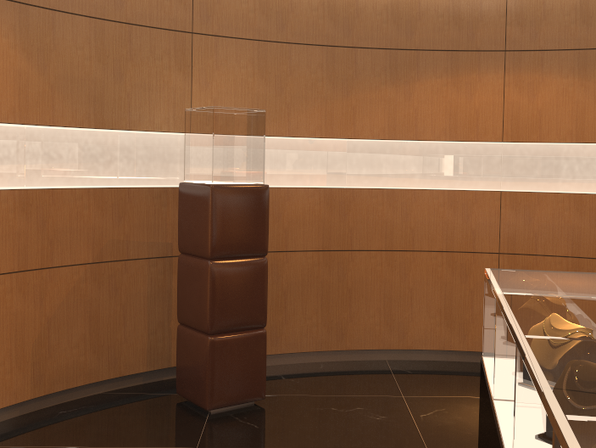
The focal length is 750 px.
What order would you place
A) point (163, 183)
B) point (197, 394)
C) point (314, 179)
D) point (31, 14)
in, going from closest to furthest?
point (31, 14) < point (197, 394) < point (163, 183) < point (314, 179)

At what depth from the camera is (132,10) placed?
5.27m

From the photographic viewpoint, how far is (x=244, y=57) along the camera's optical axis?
5.80 meters

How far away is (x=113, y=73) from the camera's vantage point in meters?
5.20

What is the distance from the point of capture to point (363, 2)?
19.9ft

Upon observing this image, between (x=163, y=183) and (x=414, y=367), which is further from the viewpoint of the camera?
(x=414, y=367)

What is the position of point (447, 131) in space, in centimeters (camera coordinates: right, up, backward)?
(124, 76, -617)

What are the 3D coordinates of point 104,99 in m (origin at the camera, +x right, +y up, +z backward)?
(-1.33, 0.85, -5.17)

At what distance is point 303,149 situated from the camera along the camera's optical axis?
6048 mm

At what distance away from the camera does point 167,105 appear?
217 inches

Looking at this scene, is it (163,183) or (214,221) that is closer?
(214,221)

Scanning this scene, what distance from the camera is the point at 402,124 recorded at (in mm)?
6171

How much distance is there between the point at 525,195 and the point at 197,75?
2799 millimetres

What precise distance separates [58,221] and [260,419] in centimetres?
184

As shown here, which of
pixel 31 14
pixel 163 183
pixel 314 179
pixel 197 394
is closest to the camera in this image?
pixel 31 14

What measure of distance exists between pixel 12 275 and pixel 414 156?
10.6 feet

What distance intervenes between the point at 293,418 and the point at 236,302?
83 cm

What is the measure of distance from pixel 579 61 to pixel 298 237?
2.65m

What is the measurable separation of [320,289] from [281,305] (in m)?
0.35

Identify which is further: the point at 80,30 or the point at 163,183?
the point at 163,183

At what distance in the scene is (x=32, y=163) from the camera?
15.7 feet

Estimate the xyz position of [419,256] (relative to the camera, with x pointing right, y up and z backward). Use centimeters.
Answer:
(101, -27, -626)

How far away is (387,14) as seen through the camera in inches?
240
